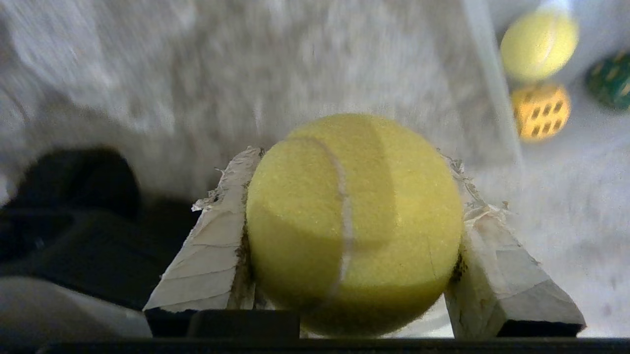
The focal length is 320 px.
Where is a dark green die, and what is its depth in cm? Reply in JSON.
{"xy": [610, 81], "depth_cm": 34.1}
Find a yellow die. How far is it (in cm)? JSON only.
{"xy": [541, 111], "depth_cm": 34.4}
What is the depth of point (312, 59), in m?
0.37
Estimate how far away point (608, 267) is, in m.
0.54
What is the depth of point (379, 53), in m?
0.37
